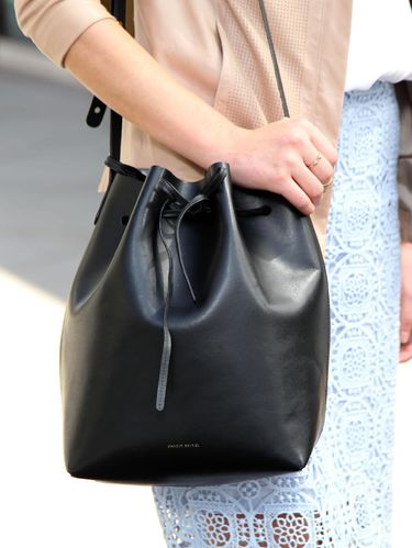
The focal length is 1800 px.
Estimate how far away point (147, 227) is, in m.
1.661
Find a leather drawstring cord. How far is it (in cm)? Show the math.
Pixel: (178, 213)
Edges: (163, 409), (171, 182)
Size in the image = √((171 - 163)² + (409 - 182)²) = 227 px
Actual size ≈ 21.0 cm
Distance from the camera = focal length × actual size / size in the image = 1800 × 21.0 / 227 = 166.5 cm
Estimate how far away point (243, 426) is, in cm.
162.3
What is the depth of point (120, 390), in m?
1.634
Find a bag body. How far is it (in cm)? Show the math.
Pixel: (195, 334)
Edges: (173, 483), (219, 163)
Size in the image = √((219 - 173)² + (483 - 163)²) = 323 px
Actual size ≈ 29.5 cm
Distance from the camera = focal length × actual size / size in the image = 1800 × 29.5 / 323 = 164.4 cm
